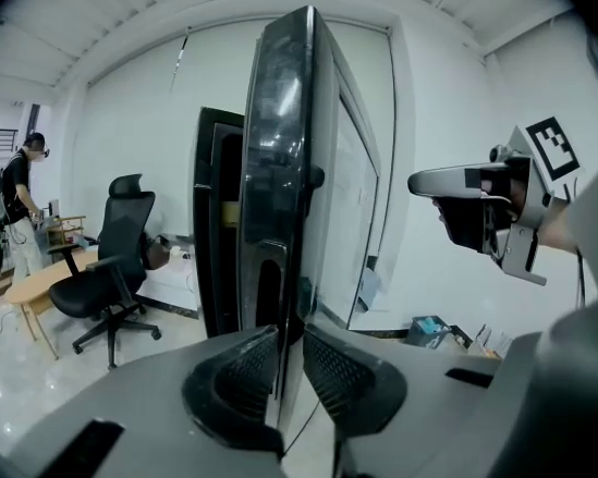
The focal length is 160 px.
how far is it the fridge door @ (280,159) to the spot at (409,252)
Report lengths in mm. 1106 millimetres.
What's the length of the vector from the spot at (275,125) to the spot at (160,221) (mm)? 1523 millimetres.
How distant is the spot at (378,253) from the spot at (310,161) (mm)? 1265 millimetres.
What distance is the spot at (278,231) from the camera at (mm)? 92 millimetres.
